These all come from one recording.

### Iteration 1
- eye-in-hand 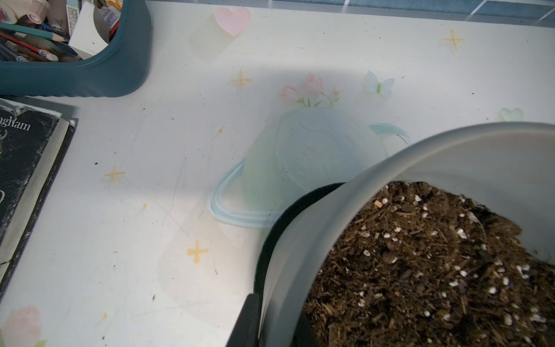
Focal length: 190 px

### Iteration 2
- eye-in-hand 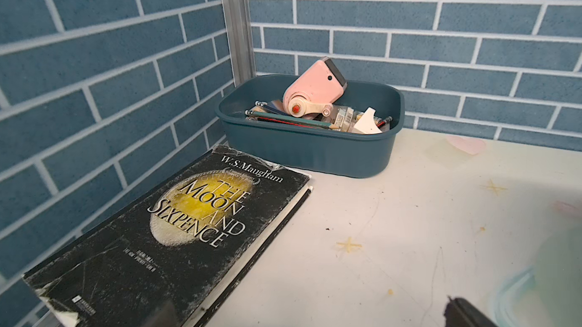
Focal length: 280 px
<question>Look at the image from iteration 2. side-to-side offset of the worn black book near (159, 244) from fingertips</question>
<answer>13.2 cm to the left</answer>
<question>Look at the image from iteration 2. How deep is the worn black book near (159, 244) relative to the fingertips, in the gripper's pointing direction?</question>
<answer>12.3 cm</answer>
